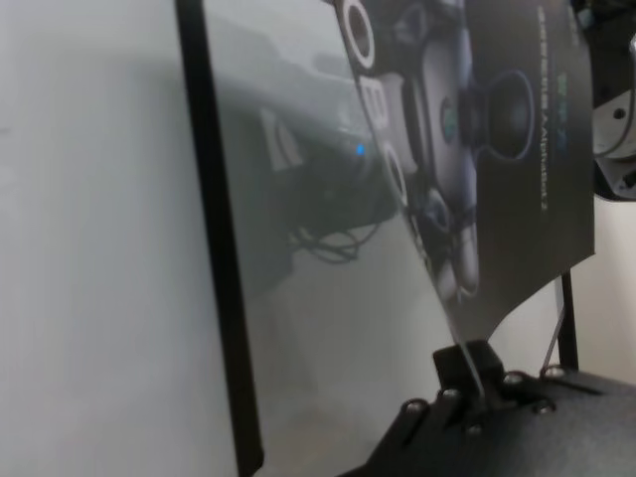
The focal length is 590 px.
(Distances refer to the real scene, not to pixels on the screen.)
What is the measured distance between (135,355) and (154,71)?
0.086 metres

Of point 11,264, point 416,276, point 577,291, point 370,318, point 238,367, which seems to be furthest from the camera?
point 577,291

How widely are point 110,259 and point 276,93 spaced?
0.115 m

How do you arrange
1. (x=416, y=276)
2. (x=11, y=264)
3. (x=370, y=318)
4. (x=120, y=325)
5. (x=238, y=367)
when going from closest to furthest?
(x=11, y=264) < (x=120, y=325) < (x=238, y=367) < (x=370, y=318) < (x=416, y=276)

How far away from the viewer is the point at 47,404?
0.486 ft

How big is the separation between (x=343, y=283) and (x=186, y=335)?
126mm

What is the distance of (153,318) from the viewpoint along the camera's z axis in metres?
0.179

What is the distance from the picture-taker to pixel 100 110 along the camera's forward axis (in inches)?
6.51

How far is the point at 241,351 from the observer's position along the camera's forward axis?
217 millimetres

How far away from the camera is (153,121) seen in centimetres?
18.3

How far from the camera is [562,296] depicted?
4.577 ft

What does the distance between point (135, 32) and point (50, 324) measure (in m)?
0.088

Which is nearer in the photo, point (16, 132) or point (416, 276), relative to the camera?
point (16, 132)

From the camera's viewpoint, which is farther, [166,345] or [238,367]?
[238,367]

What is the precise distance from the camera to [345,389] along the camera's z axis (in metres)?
0.301

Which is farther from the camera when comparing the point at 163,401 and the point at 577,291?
the point at 577,291

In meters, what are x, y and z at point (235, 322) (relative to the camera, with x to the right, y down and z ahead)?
(-0.032, 0.026, 0.214)

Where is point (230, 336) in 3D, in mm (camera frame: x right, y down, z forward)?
(-34, 31, 211)

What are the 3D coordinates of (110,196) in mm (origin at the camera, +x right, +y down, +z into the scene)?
(-60, -15, 167)

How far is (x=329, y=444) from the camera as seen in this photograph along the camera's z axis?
28.0 cm

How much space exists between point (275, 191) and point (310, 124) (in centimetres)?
4.9

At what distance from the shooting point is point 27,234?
14.5 centimetres

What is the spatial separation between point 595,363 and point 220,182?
1605mm
